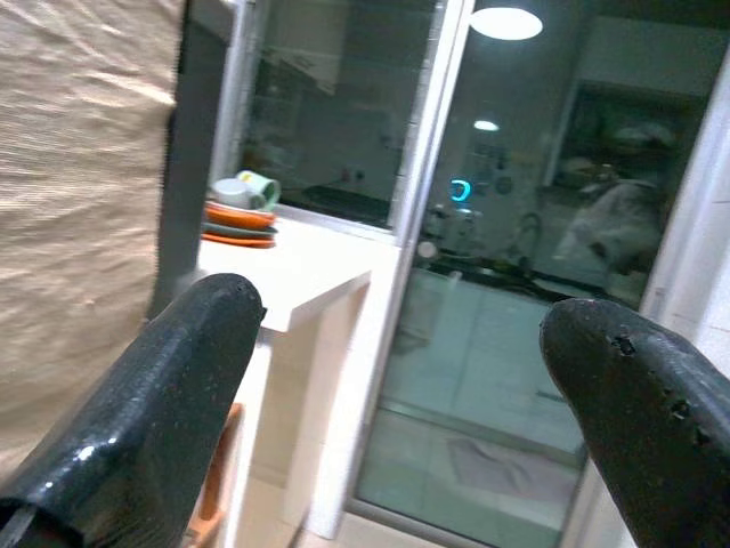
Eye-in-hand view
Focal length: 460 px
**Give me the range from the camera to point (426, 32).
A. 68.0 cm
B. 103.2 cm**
B

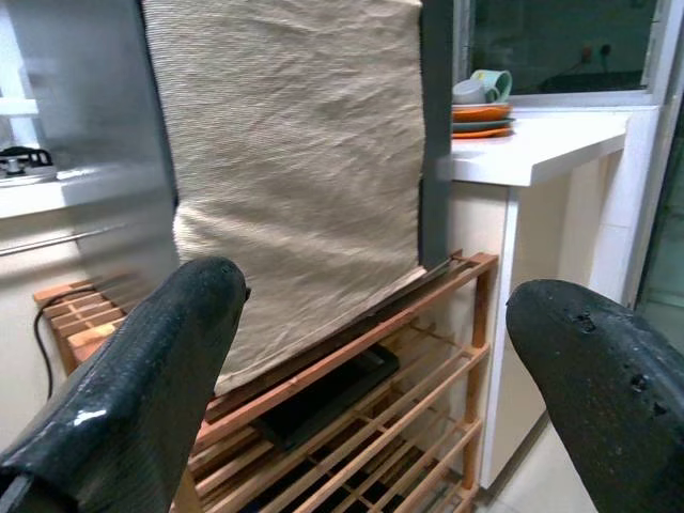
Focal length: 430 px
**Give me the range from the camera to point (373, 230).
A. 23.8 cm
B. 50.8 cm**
B

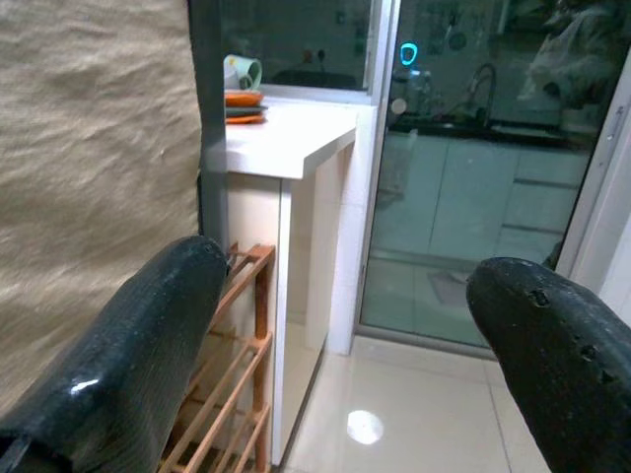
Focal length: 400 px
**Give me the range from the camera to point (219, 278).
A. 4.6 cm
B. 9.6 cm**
B

